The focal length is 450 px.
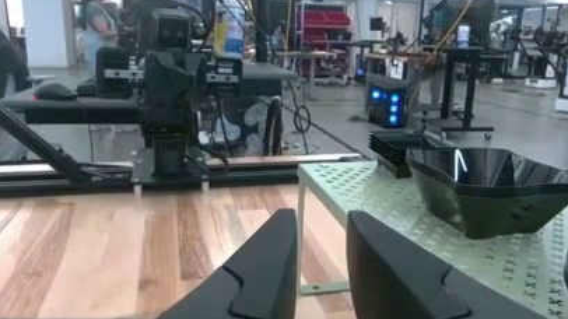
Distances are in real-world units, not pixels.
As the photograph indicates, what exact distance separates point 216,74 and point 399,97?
15.619 ft

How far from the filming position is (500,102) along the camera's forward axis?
5.889 m

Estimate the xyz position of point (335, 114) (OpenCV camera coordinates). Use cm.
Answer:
(59.4, -53.2, 530.8)

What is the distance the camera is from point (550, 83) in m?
5.714

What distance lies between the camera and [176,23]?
58.2 centimetres

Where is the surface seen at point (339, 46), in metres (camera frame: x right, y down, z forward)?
(0.635, -1.300, 5.225)

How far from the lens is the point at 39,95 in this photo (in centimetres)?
118.6

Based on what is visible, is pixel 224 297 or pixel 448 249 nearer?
pixel 224 297

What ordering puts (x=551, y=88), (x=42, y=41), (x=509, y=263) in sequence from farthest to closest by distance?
(x=551, y=88) → (x=42, y=41) → (x=509, y=263)

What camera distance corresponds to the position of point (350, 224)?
10.1 cm

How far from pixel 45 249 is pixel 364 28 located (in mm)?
5129

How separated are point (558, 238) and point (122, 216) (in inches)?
21.23

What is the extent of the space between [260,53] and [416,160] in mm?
1493

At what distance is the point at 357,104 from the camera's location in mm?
5440

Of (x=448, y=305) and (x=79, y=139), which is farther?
(x=79, y=139)

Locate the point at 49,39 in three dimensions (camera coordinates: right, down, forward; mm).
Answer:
(-2403, -1227, 4572)

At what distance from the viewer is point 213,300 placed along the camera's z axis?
0.210 ft

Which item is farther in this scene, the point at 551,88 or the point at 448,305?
the point at 551,88

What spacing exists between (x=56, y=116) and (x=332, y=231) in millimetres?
892

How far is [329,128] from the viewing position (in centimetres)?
487.2

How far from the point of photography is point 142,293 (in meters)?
0.457

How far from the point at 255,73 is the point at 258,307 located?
1257 mm

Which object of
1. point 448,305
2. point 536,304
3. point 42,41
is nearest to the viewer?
point 448,305
